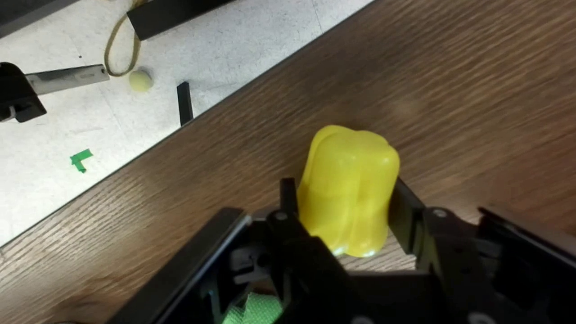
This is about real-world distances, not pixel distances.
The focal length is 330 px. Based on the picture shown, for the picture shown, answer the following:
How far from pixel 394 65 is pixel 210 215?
131 mm

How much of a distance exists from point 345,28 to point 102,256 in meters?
0.20

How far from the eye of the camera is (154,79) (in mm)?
921

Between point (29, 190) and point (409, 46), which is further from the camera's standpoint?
point (29, 190)

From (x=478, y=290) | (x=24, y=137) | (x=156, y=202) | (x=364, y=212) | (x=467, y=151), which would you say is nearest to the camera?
(x=478, y=290)

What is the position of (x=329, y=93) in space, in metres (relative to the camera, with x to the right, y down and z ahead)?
(0.020, -0.035, 0.166)

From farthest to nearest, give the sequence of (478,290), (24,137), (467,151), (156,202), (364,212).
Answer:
(24,137) → (156,202) → (467,151) → (364,212) → (478,290)

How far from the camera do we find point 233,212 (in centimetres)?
12.4

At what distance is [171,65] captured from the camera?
0.91 metres

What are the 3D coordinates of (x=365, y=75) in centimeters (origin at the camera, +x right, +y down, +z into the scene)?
(3.7, -4.3, 16.2)

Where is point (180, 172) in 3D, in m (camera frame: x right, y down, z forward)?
(-0.062, 0.005, 0.188)

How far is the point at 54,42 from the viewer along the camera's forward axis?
2.986ft

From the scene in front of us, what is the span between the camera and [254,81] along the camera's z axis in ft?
0.55

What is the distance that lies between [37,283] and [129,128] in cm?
82.2

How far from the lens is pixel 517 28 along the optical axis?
0.15 metres

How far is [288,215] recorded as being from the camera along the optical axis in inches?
4.94

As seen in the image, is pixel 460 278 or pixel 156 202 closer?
pixel 460 278

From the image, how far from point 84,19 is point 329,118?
980mm

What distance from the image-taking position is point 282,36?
34.31 inches

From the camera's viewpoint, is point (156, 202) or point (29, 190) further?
point (29, 190)

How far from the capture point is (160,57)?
0.90m

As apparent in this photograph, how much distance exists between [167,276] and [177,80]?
0.91 metres

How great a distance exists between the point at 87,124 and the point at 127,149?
130mm
